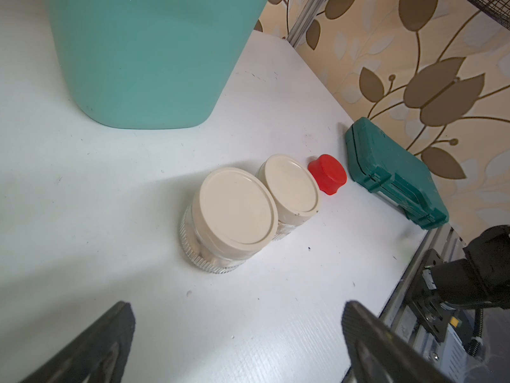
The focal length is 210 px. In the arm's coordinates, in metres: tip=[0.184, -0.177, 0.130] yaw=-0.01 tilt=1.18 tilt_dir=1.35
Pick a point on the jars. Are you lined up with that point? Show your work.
Jars: pixel (235, 209)
Going straight down, the gripper lands at: (172, 338)
Offset right in the picture ≈ 0.021 m
Offset up in the picture ≈ 0.086 m
Picture right, in the arm's axes = (cos(yaw), sin(yaw)) = (cos(-0.01), sin(-0.01)) = (1.000, -0.010)
Picture up, in the arm's axes = (-sin(yaw), cos(yaw)) = (0.010, 1.000)
Move = offset right * picture right + offset up * picture up = 0.021 * (1.000, -0.010) + 0.086 * (0.010, 1.000) = (0.022, 0.086) m
Goal = tip + move = (0.184, -0.177) + (0.022, 0.086) = (0.206, -0.091) m
Length of the move = sqrt(0.022^2 + 0.086^2) = 0.089 m
Lined up (within 0.02 m)? 0.089 >= 0.02, so no
